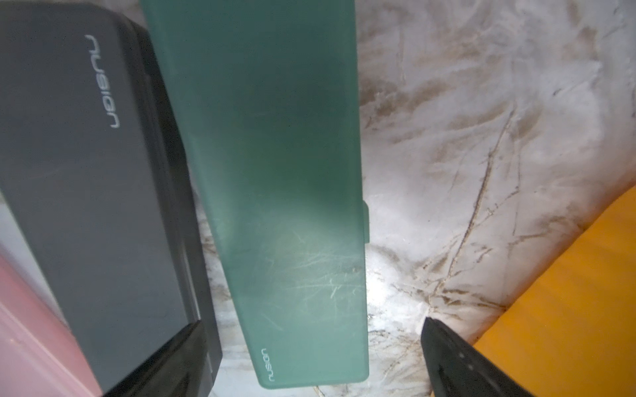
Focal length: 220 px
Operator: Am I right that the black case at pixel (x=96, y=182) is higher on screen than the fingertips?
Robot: Yes.
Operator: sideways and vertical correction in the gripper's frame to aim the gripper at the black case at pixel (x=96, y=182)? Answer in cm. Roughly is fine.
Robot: Left by 9 cm, then up by 6 cm.
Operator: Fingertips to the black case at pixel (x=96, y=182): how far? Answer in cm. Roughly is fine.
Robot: 11 cm.
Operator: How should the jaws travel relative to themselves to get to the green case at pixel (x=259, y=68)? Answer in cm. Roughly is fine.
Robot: Left by 2 cm, then up by 9 cm, then forward by 3 cm.
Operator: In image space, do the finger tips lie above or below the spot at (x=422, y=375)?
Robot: Above.
